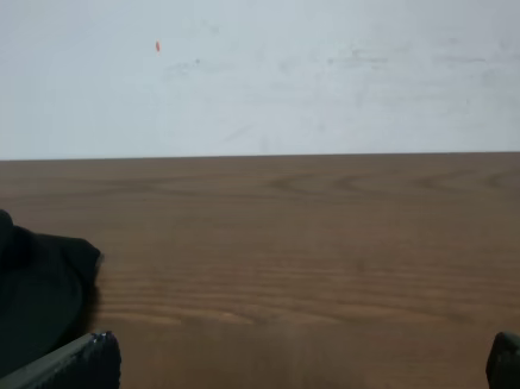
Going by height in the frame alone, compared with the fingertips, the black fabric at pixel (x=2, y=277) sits higher.
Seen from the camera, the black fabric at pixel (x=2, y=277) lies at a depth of 31.1 cm.
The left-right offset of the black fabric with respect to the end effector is 24.0 cm left.
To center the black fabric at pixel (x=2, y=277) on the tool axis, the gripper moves 24.0 cm left and 11.1 cm down.
